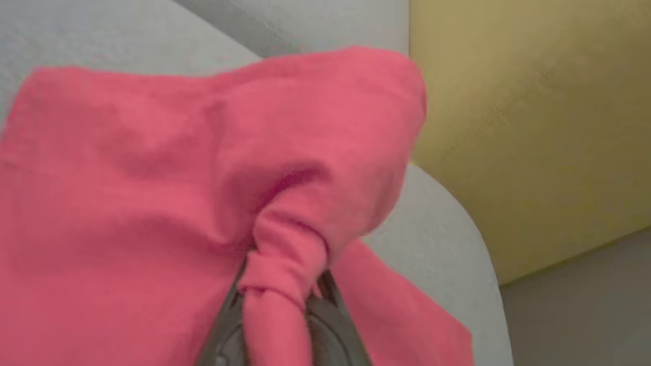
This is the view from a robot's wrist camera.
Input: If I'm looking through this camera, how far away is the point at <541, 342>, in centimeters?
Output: ~55.3 cm
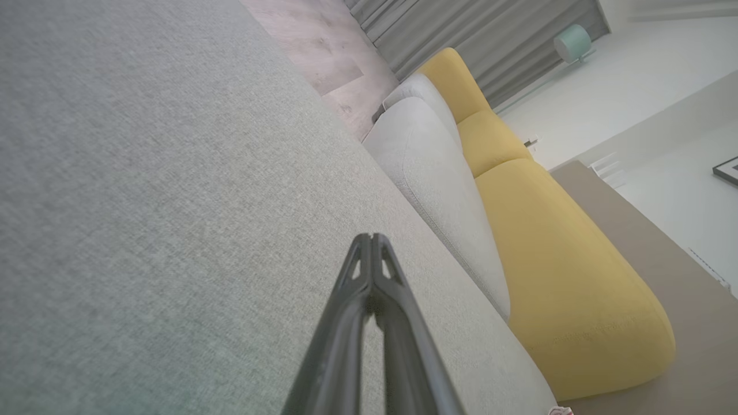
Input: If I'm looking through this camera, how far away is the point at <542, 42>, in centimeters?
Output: ~289.8 cm
